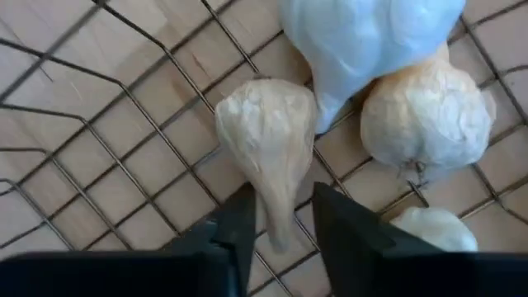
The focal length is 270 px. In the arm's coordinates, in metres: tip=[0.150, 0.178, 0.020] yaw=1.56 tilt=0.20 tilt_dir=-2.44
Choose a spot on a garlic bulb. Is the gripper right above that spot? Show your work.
Garlic bulb: at (268, 131)
Going straight down, the gripper lands at: (289, 192)
Offset right in the picture ~ -0.007 m
Offset up in the picture ~ 0.028 m
Picture right, in the arm's axes = (cos(yaw), sin(yaw)) = (cos(1.56), sin(1.56)) = (0.011, 1.000)
Picture up, in the arm's axes = (-sin(yaw), cos(yaw)) = (-1.000, 0.011)
Move = offset right * picture right + offset up * picture up = -0.007 * (0.011, 1.000) + 0.028 * (-1.000, 0.011) = (-0.028, -0.007) m
Goal = tip + move = (0.150, 0.178) + (-0.028, -0.007) = (0.122, 0.171) m
Length of the move = sqrt((-0.028)**2 + (-0.007)**2) = 0.029 m
Lined up (within 0.02 m)? 0.029 >= 0.02, so no
